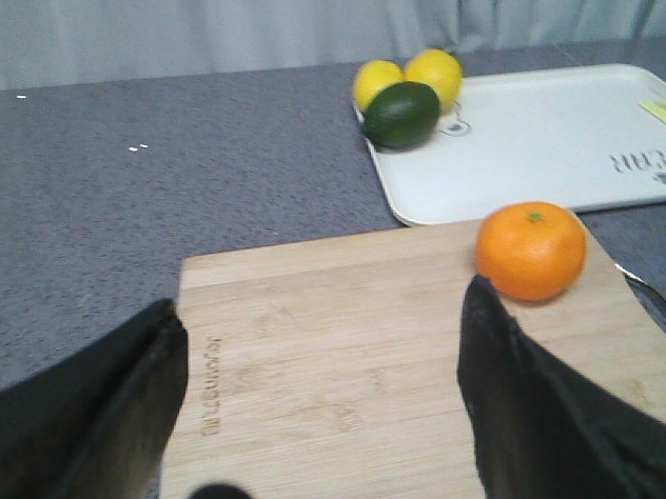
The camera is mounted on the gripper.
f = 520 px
[request] Identify whichever of pixel (x=298, y=273) and pixel (x=518, y=364) lies farther from the camera.
[reply] pixel (x=298, y=273)
[request] Based on this photo, what's the distance between pixel (x=500, y=113) and pixel (x=294, y=232)? (in cm) Leave out the unit.
[reply] 29.9
[request] Tell me the distance from the viewpoint to pixel (x=136, y=160). (in cm) Leave out the unit.
[reply] 54.8
[request] Can you tell me whether pixel (x=500, y=113) or pixel (x=294, y=232) is closer to the camera?
[reply] pixel (x=294, y=232)
